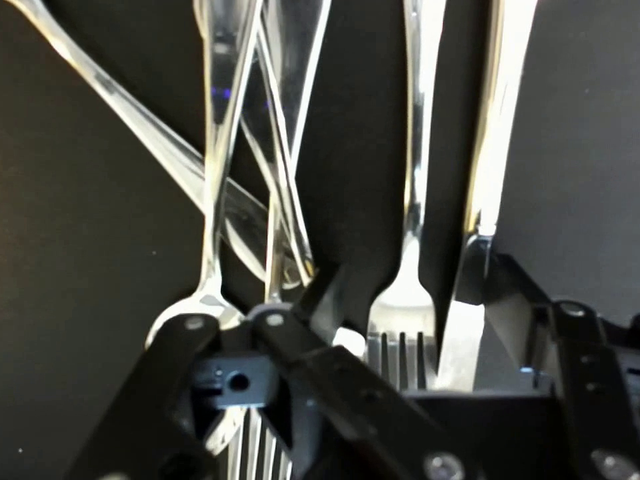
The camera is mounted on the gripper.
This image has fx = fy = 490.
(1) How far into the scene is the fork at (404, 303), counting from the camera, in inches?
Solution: Approximately 7 in
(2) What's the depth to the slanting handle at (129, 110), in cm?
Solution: Approximately 15 cm
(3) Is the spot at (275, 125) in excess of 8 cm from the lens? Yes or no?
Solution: Yes
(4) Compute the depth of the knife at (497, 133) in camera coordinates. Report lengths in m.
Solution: Approximately 0.16 m
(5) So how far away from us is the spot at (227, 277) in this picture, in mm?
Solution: Approximately 168 mm
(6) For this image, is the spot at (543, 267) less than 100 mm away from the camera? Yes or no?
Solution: No
